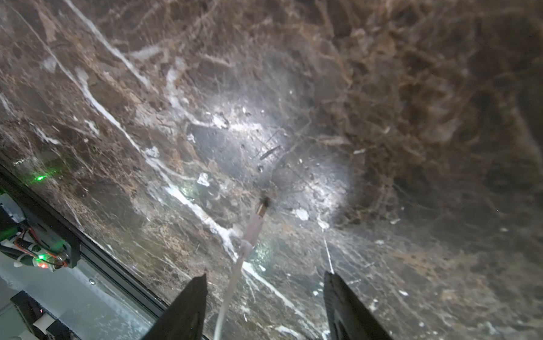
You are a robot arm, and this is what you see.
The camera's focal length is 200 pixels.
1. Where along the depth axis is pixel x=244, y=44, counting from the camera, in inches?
3.4 in
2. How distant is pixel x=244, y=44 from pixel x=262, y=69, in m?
0.012 m
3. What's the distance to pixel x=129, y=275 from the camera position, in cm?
23.3 cm
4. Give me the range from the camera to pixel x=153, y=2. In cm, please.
9.1 cm
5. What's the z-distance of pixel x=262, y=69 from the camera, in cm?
8.8 cm
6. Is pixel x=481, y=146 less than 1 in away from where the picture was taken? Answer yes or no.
no
